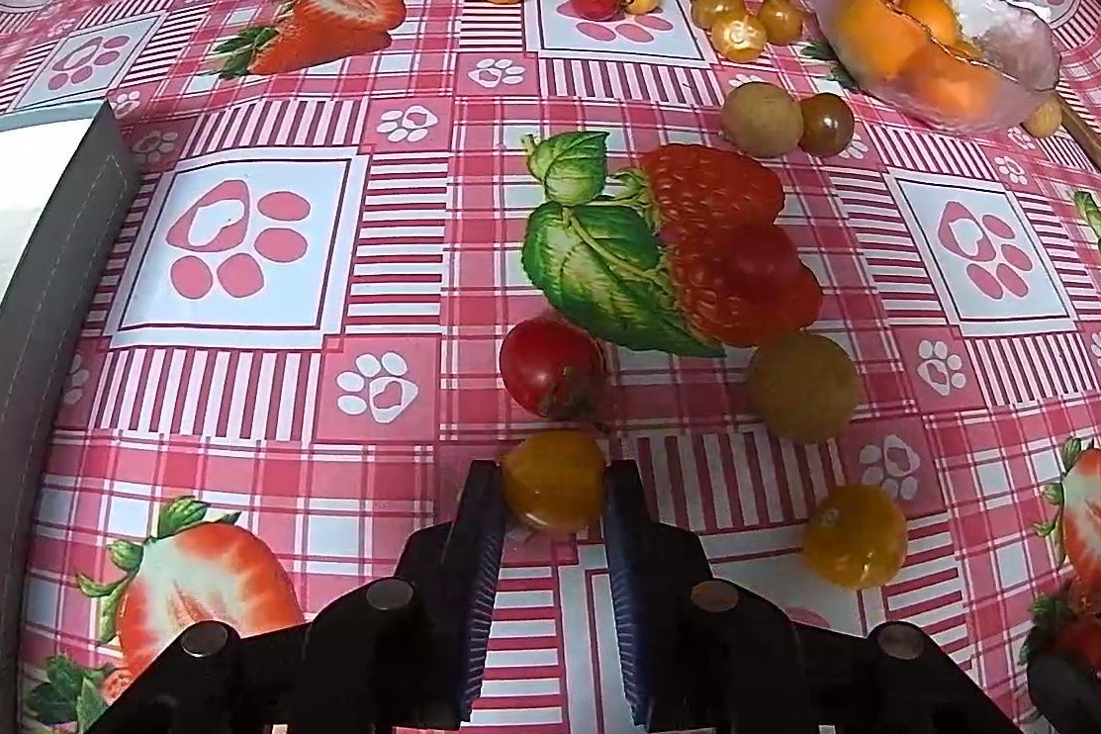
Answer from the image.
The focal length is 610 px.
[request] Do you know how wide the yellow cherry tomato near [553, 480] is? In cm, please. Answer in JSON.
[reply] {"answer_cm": 1.9}
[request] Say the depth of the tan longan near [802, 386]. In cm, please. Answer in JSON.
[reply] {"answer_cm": 12.7}
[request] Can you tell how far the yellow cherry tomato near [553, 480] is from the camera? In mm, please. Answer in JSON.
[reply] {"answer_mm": 111}
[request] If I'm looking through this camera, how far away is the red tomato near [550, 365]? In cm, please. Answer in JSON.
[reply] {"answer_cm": 12.6}
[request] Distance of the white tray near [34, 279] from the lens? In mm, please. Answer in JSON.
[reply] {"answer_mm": 115}
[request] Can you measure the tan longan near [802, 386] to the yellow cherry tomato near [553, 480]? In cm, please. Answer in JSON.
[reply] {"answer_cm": 5.9}
